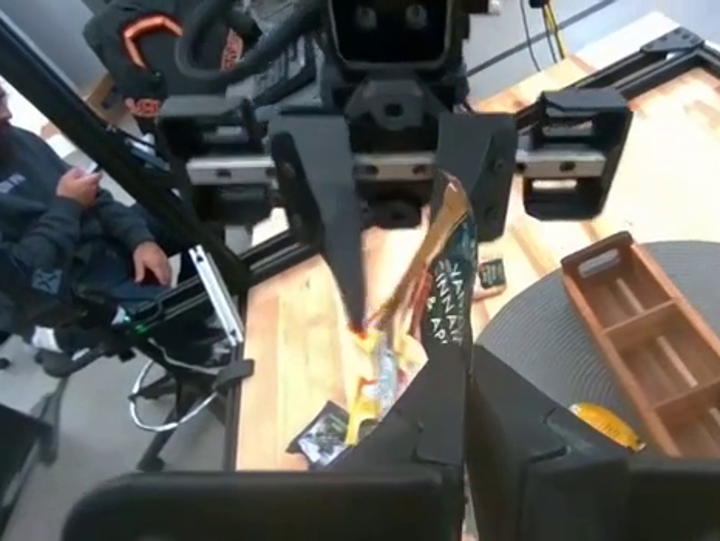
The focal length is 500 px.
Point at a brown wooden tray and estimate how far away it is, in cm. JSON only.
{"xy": [672, 362], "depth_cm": 42.8}
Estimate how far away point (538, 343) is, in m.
0.505
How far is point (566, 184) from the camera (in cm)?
23.0
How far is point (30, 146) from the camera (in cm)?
140.6
